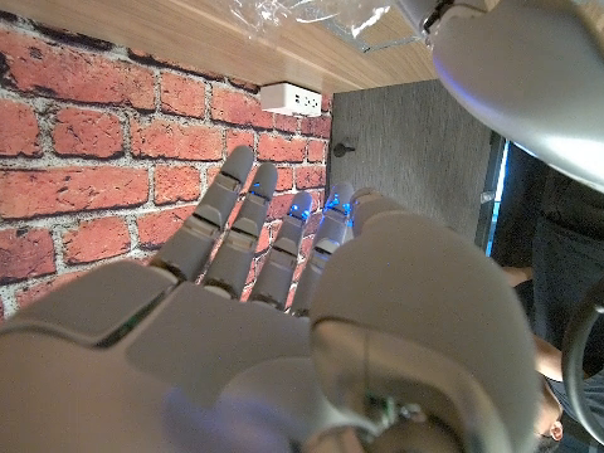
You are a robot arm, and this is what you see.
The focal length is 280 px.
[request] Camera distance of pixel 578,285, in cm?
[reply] ~84.4 cm
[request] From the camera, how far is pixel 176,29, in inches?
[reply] ~13.5 in
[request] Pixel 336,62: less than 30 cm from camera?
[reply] No
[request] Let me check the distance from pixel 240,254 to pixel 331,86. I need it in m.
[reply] ~0.577 m
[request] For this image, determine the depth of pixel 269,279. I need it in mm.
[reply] ~122 mm
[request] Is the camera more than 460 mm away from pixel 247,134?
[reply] Yes
